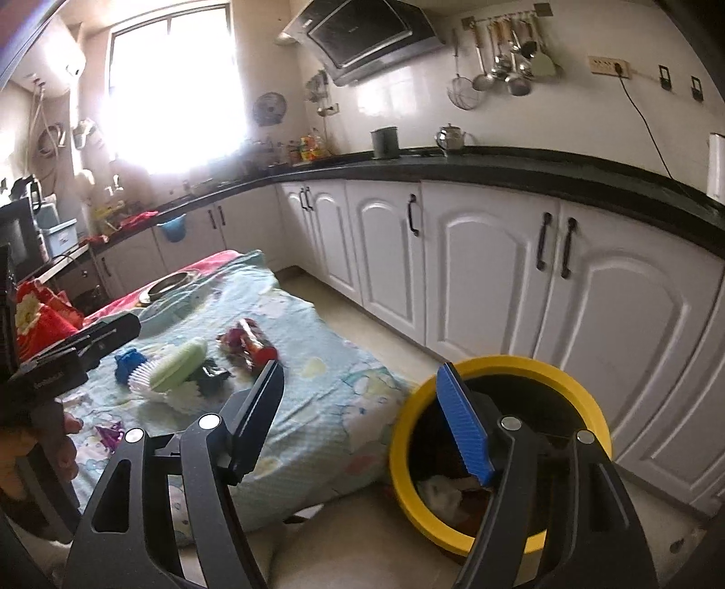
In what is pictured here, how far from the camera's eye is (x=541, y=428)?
0.315 m

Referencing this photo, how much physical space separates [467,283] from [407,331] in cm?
40.8

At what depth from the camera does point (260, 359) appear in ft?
1.101

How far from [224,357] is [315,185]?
1068 millimetres

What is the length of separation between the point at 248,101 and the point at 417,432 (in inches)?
97.18

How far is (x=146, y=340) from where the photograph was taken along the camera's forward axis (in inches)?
16.47

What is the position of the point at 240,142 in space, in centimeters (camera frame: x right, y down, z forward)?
(-96.0, -123.6, 183.1)

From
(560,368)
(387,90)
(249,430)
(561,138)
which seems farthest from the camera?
(387,90)

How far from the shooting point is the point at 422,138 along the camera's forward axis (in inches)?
49.76

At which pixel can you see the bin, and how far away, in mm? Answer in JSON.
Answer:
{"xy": [498, 372], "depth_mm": 348}

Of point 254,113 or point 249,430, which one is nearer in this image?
point 249,430

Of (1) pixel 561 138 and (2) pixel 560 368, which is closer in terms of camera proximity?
(2) pixel 560 368

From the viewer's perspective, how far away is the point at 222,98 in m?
1.619

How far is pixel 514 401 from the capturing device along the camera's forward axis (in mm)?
346

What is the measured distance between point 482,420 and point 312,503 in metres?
0.257

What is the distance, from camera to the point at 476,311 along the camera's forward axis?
73.6 cm

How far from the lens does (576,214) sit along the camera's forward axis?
15.64 inches

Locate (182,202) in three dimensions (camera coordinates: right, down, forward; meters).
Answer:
(-1.313, -0.704, 1.670)
